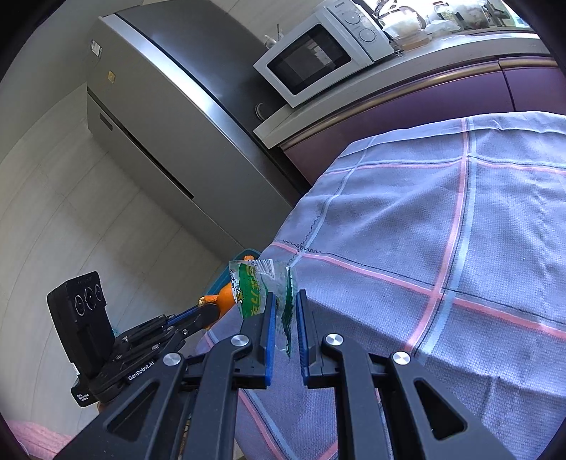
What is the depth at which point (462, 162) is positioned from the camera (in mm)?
159

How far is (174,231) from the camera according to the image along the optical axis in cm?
135.4

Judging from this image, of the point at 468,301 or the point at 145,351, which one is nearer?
the point at 468,301

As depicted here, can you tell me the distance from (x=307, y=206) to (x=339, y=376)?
0.257 meters

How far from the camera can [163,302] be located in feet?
4.033

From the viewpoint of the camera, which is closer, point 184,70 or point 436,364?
point 436,364

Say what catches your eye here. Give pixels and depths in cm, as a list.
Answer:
- wrapper (258, 287): 13.2 cm

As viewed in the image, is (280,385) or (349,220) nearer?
(280,385)

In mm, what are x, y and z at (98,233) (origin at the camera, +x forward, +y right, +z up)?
(1009, -1151, 2)

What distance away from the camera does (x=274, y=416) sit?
0.411 ft

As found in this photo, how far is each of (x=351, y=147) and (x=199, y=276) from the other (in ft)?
4.441

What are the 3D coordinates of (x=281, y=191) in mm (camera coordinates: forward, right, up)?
(740, -5, 131)

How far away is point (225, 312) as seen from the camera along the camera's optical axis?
0.199 meters

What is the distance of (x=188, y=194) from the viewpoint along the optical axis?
3.355 feet

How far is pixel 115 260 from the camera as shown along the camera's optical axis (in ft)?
3.493

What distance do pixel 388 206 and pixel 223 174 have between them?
684mm

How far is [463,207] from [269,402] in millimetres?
233

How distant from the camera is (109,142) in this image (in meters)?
0.937
